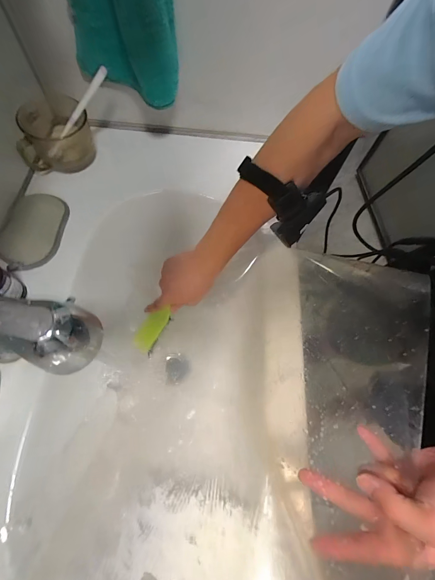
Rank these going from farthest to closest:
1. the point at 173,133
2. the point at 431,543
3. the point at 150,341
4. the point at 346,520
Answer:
the point at 173,133 → the point at 150,341 → the point at 346,520 → the point at 431,543

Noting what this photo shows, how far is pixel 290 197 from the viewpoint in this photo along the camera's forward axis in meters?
0.330

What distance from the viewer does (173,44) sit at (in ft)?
1.331

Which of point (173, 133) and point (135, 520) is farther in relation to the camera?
point (173, 133)

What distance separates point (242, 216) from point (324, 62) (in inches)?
13.05

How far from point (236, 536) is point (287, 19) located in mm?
642

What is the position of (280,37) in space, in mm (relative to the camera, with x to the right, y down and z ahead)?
(86, -346, 382)

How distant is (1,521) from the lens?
0.311m

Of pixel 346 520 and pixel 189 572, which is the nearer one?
pixel 346 520

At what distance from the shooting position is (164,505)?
364 mm

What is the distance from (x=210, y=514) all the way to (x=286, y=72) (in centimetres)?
66.1

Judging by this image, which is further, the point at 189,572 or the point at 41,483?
the point at 41,483

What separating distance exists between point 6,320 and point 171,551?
342mm

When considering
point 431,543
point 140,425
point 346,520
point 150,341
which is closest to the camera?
point 431,543

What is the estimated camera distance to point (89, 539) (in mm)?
330

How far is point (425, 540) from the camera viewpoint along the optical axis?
196 millimetres

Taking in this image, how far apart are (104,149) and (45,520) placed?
592 millimetres

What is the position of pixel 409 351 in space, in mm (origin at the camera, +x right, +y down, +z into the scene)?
(191, 62, 276)

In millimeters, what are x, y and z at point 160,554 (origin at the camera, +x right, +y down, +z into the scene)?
(-70, 321, 330)

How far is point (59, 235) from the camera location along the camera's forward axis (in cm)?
45.9

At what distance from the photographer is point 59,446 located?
1.253 ft

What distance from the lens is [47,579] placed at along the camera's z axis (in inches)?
11.68

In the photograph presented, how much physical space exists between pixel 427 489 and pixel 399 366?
102 millimetres
